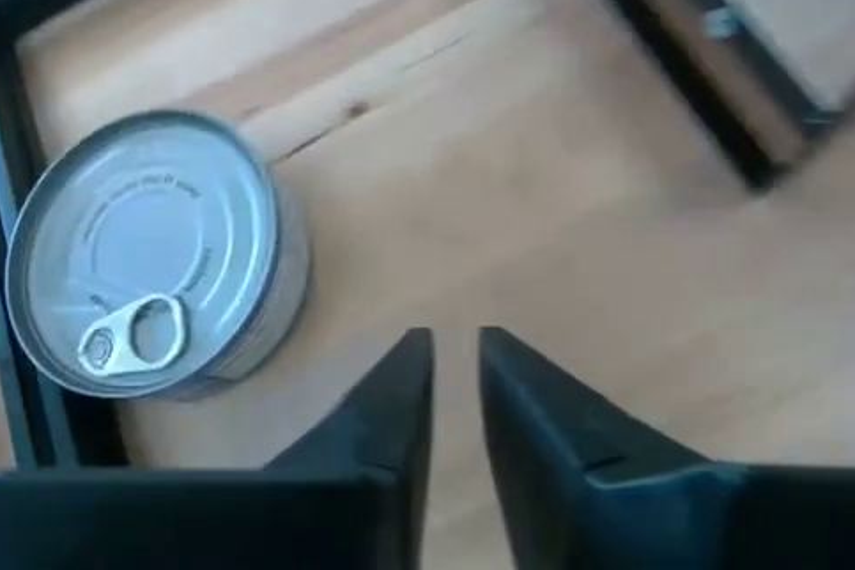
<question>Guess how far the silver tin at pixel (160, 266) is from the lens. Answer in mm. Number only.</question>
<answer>161</answer>
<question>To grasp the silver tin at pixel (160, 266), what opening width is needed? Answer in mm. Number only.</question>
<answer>85</answer>
